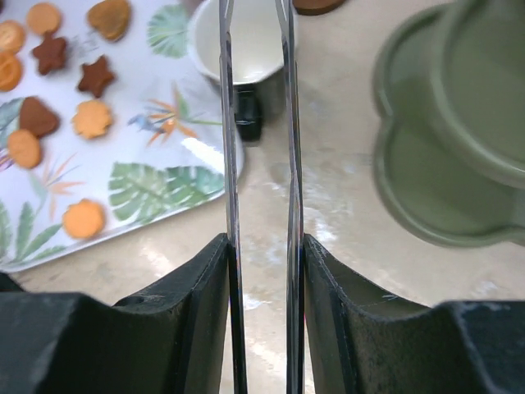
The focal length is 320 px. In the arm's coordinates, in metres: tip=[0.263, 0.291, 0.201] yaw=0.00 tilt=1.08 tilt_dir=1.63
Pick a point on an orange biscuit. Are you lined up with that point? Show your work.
Orange biscuit: at (84, 217)
Spot straight below the gripper: (288, 256)
Error right in the picture ≈ -0.211 m
Error up in the picture ≈ 0.039 m
Picture right, in the arm's axes = (cos(yaw), sin(yaw)) = (cos(0.00), sin(0.00)) = (1.000, 0.000)
Picture up, in the arm's axes = (-sin(yaw), cos(yaw)) = (0.000, 1.000)
Move = error right × picture right + error up × picture up = -0.211 × (1.000, 0.000) + 0.039 × (0.000, 1.000) = (-0.211, 0.039) m
Goal = tip + move = (0.263, 0.291) + (-0.211, 0.039) = (0.052, 0.330) m
Length of the move = √((-0.211)² + 0.039²) = 0.215 m
Lined up (within 0.02 m)? 0.215 ≥ 0.02, so no
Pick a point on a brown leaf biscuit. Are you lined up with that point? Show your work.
Brown leaf biscuit: at (108, 16)
Spot straight below the gripper: (288, 256)
Error right in the picture ≈ -0.199 m
Error up in the picture ≈ 0.268 m
Picture right, in the arm's axes = (cos(yaw), sin(yaw)) = (cos(0.00), sin(0.00)) = (1.000, 0.000)
Picture up, in the arm's axes = (-sin(yaw), cos(yaw)) = (0.000, 1.000)
Move = error right × picture right + error up × picture up = -0.199 × (1.000, 0.000) + 0.268 × (0.000, 1.000) = (-0.199, 0.268) m
Goal = tip + move = (0.263, 0.291) + (-0.199, 0.268) = (0.064, 0.559) m
Length of the move = √((-0.199)² + 0.268²) = 0.334 m
Lined up (within 0.02 m)? 0.334 ≥ 0.02, so no
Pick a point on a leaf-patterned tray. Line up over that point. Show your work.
Leaf-patterned tray: at (156, 167)
Spot straight below the gripper: (288, 256)
Error right in the picture ≈ -0.141 m
Error up in the picture ≈ 0.094 m
Picture right, in the arm's axes = (cos(yaw), sin(yaw)) = (cos(0.00), sin(0.00)) = (1.000, 0.000)
Picture up, in the arm's axes = (-sin(yaw), cos(yaw)) = (0.000, 1.000)
Move = error right × picture right + error up × picture up = -0.141 × (1.000, 0.000) + 0.094 × (0.000, 1.000) = (-0.141, 0.094) m
Goal = tip + move = (0.263, 0.291) + (-0.141, 0.094) = (0.122, 0.385) m
Length of the move = √((-0.141)² + 0.094²) = 0.169 m
Lined up before moving (within 0.02 m)? 0.169 ≥ 0.02, so no
